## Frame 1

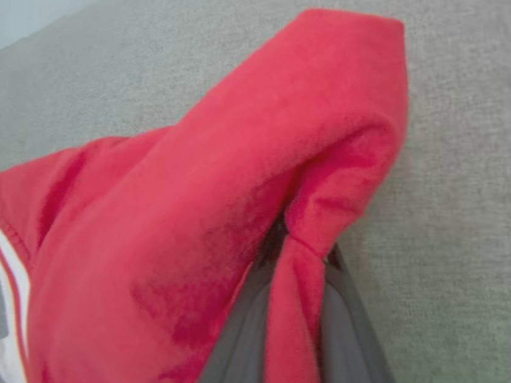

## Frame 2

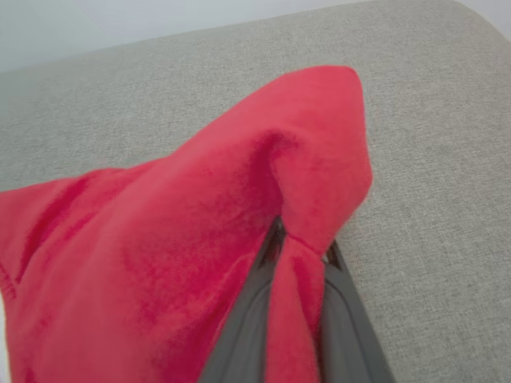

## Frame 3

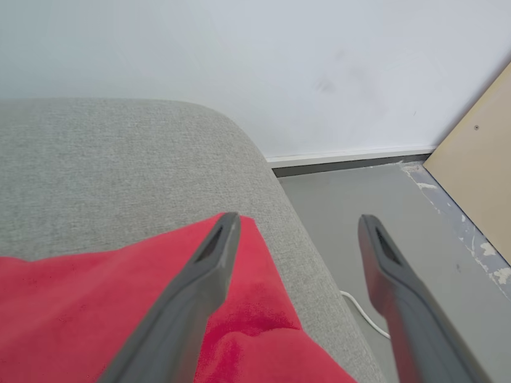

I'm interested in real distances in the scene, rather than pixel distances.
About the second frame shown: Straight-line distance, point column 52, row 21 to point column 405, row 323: sixty-two centimetres.
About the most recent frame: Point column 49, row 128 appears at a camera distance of twenty-nine centimetres.
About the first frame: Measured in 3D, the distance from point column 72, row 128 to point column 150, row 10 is eleven centimetres.
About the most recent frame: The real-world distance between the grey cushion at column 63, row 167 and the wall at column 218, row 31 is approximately twenty-nine centimetres.
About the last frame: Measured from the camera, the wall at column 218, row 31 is forty-four centimetres away.
